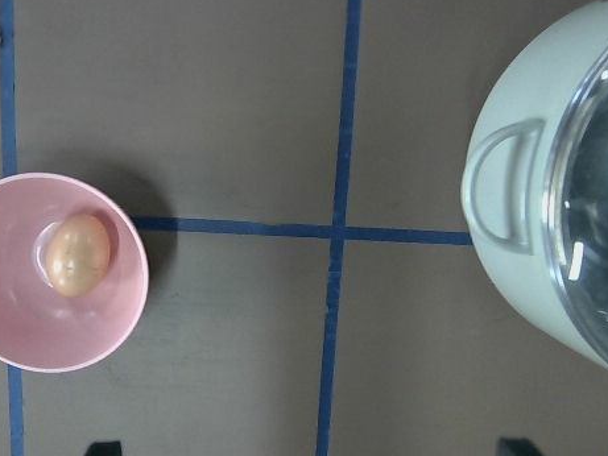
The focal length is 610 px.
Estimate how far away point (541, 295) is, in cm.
34.7
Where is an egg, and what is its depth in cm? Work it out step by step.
Pixel: (79, 244)
Edges: (77, 215), (77, 295)
Size in the image = 295 - 215 = 80 px
Real size: about 5.6 cm
Depth = focal length * real size / size in the image = 610 * 5.6 / 80 = 42.7 cm
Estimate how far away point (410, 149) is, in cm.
44.3
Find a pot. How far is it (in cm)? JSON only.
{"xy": [569, 178], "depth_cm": 31.6}
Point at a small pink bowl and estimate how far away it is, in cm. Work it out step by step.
Pixel: (33, 327)
Edges: (45, 173), (45, 370)
Size in the image = 370 - 173 = 197 px
Real size: about 13.3 cm
Depth = focal length * real size / size in the image = 610 * 13.3 / 197 = 41.2 cm
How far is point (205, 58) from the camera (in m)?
0.430
